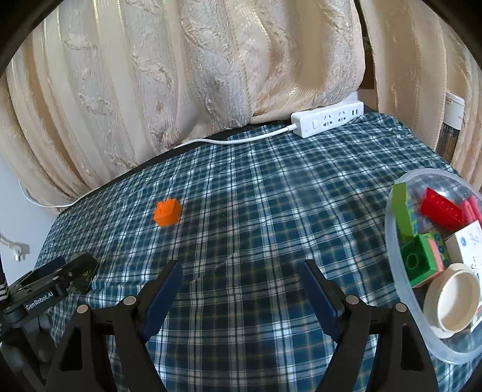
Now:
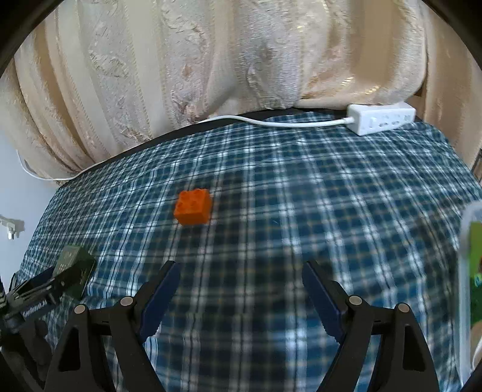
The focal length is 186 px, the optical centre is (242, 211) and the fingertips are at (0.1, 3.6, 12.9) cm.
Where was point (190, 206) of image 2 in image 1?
[164, 210]
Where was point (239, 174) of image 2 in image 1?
[201, 186]
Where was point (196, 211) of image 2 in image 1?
[168, 214]
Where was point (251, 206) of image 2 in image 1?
[208, 206]
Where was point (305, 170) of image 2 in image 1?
[250, 175]
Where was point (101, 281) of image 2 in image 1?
[103, 275]
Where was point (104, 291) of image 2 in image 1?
[105, 282]
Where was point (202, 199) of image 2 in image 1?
[173, 205]
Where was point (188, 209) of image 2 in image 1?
[163, 213]
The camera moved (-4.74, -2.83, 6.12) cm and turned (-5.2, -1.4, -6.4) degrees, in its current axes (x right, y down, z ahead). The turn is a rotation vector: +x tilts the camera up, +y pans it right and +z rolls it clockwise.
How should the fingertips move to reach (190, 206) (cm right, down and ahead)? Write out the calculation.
Same point in image 1: (164, 210)
Lens distortion: too large to triangulate
Depth ≈ 17.8 cm
Right of the camera = (x - centre x) × depth / focal length = (190 - 242) × 17.8 / 186 = -5.0 cm
Down from the camera = (y - centre y) × depth / focal length = (206 - 211) × 17.8 / 186 = -0.5 cm
From the fingertips = (right, down, depth) - fingertips = (-5.0, -0.5, 17.8) - (0.1, 3.6, 12.9) = (-5.1, -4.1, 4.9) cm
Would the fingertips close on that exact spot? no
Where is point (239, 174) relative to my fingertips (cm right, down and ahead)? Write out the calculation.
Same point in image 1: (201, 186)
Lens distortion: small
Corrected for the turn = (201, 186) rotated by (5.2, 1.4, 6.4) degrees = (209, 165)
Disparity in x = 209 - 239 = -30 px
Pixels from centre = 209 - 242 = -33 px
Depth = (focal length × move right - pixels from centre × move ahead) / disparity = (186 × (-4.74) - (-33) × 6.12) / (-30) = (-881.64 - (-201.96)) / (-30) = -679.68 / (-30) = 22.7 cm
Right of the camera = (x - centre x) × depth / focal length = (239 - 242) × 22.7 / 186 = -0.4 cm
Down from the camera = (y - centre y) × depth / focal length = (174 - 211) × 22.7 / 186 = -4.5 cm
From the fingertips = (right, down, depth) - fingertips = (-0.4, -4.5, 22.7) - (0.1, 3.6, 12.9) = (-0.5, -8.1, 9.8) cm
Would the fingertips close on that exact spot? no
